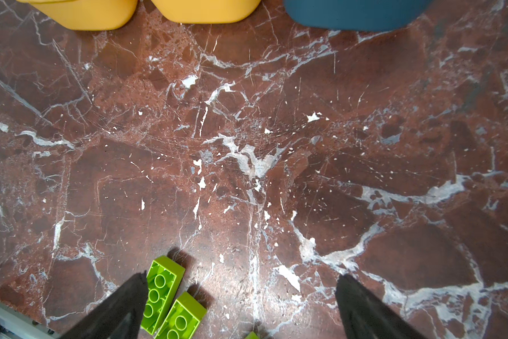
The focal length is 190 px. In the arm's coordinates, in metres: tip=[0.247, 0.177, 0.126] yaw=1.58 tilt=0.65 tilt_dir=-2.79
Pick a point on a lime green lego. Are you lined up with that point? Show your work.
Lime green lego: at (165, 274)
Where the gripper would land, going straight down: (263, 238)
Offset right in the image ~ -0.104 m
Offset up in the image ~ -0.035 m
Image right, in the arm's axes = (cos(yaw), sin(yaw)) = (cos(1.58), sin(1.58)) = (-0.009, 1.000)
Image up, in the arm's axes = (-sin(yaw), cos(yaw)) = (-1.000, -0.009)
Move = offset right * image right + offset up * image up = -0.104 * (-0.009, 1.000) + (-0.035) * (-1.000, -0.009) = (0.036, -0.104) m
New position = tip + move = (0.247, 0.177) + (0.036, -0.104) = (0.283, 0.073) m
Length of the move = sqrt(0.036**2 + (-0.104)**2) = 0.110 m
Lined up (within 0.02 m)? 0.110 >= 0.02, so no
